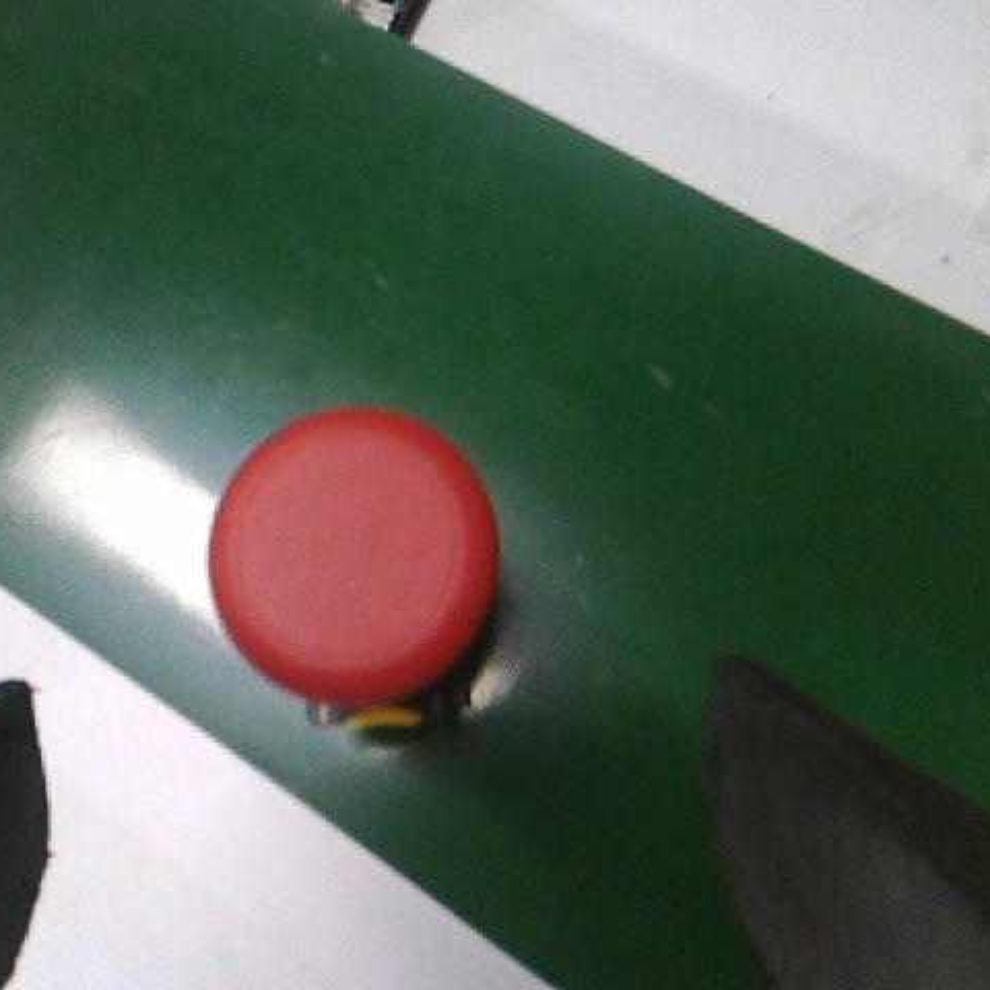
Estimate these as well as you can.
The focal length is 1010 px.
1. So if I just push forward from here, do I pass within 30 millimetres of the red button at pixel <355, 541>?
Yep.
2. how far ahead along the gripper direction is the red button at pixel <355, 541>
About 1.0 inches.
